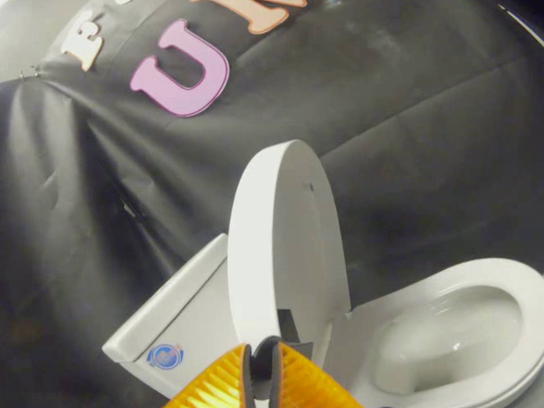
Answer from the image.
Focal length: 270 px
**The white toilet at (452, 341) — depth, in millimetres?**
approximately 352 millimeters

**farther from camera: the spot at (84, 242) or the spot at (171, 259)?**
the spot at (171, 259)

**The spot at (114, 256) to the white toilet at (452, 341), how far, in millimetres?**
approximately 814 millimeters

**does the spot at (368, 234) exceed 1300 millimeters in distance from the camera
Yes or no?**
no

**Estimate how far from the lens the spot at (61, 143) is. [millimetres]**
approximately 684 millimeters

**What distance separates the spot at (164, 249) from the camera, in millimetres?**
approximately 731 millimeters

